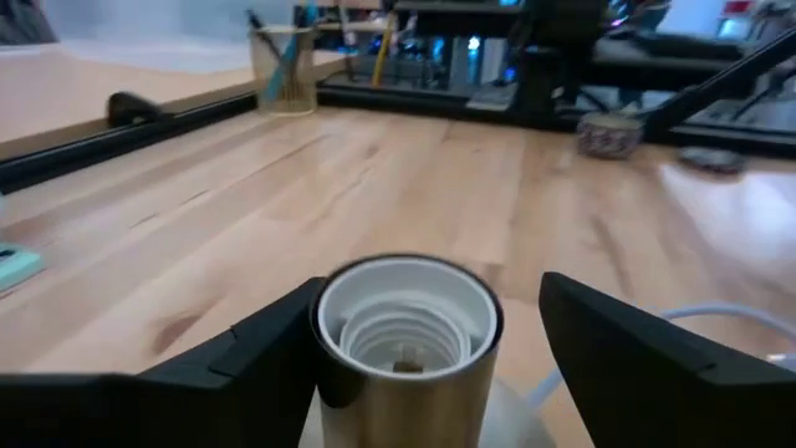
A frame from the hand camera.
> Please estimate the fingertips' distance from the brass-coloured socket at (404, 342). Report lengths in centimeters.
1.7
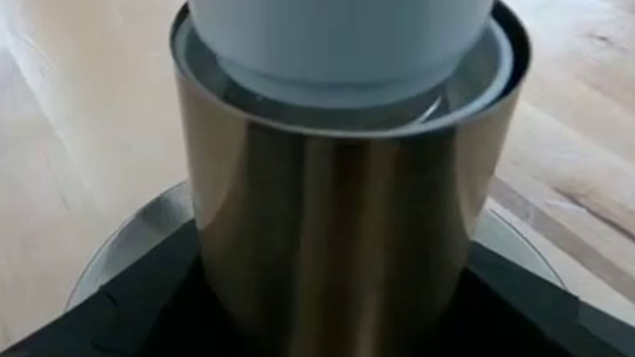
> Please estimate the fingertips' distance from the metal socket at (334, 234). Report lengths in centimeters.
4.7
